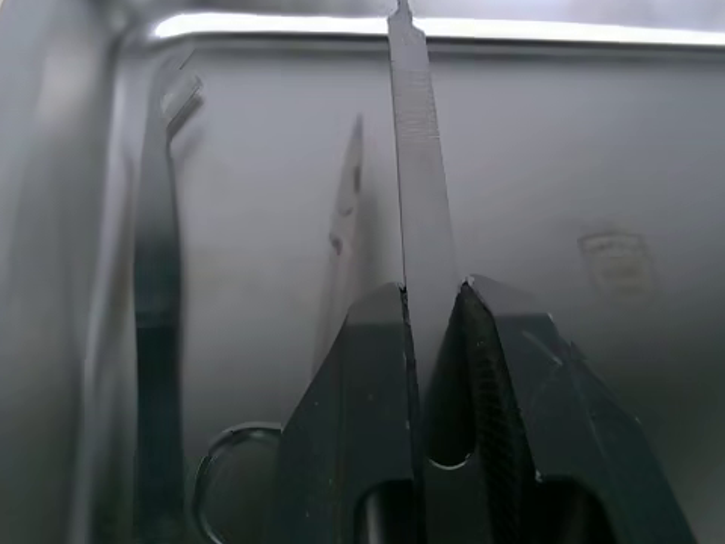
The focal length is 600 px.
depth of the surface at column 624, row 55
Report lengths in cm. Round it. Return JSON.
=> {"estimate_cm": 19}
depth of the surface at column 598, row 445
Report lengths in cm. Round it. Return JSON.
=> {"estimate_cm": 6}
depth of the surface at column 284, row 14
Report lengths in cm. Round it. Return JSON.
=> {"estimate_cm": 17}
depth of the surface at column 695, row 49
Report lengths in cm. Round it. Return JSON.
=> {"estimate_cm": 20}
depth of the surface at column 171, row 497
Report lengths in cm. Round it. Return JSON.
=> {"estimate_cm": 11}
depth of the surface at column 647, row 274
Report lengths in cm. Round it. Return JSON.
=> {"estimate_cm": 15}
